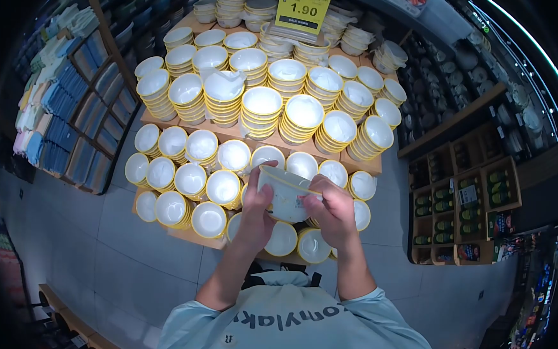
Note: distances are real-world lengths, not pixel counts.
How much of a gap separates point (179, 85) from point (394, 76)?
84.8 centimetres

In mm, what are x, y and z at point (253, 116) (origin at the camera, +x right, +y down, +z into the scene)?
(-72, -161, 528)

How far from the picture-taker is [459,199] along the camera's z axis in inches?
48.69

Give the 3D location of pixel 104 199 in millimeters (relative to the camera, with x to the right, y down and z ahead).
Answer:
(-1756, 233, 1355)

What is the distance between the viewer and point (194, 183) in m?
0.65

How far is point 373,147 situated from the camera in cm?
57.6

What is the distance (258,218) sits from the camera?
274 mm

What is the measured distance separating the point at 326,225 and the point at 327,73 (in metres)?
0.53

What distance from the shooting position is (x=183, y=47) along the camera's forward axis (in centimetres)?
54.1

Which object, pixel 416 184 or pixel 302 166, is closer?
pixel 302 166

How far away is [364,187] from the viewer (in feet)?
2.43

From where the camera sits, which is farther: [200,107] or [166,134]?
[166,134]

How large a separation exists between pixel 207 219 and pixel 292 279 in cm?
33.8

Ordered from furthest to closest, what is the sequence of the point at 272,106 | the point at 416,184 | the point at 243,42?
the point at 416,184, the point at 243,42, the point at 272,106

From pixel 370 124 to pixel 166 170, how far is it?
0.76m

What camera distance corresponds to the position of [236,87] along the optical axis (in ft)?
1.70

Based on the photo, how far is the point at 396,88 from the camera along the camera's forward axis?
0.62 meters

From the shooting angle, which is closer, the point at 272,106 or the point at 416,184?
the point at 272,106

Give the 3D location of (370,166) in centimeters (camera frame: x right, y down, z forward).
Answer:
(36.3, -3.5, 72.0)

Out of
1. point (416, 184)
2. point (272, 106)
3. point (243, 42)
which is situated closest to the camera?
point (272, 106)

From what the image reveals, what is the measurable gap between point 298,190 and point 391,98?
0.64 metres

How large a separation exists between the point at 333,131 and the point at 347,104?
0.11 m

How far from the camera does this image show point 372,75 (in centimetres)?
62.4
